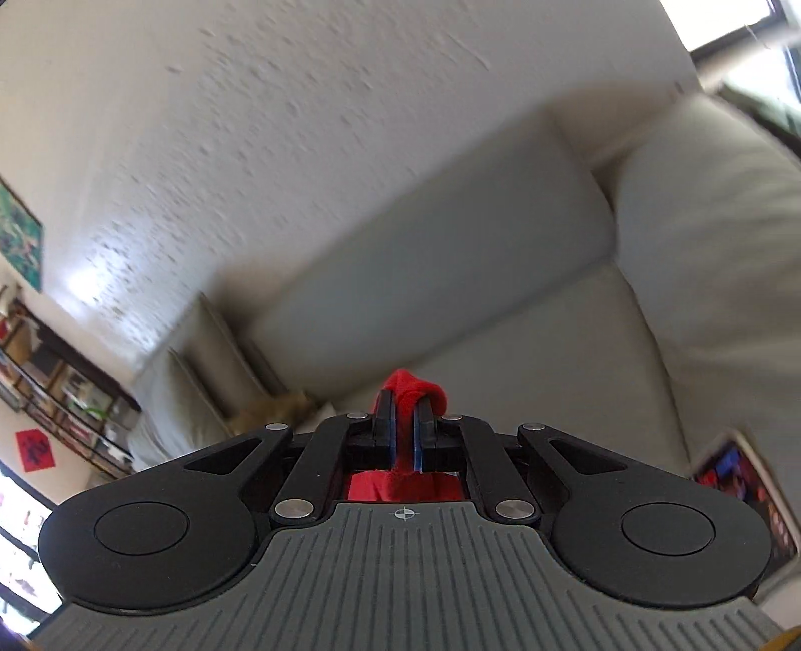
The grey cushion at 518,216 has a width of 27 cm.
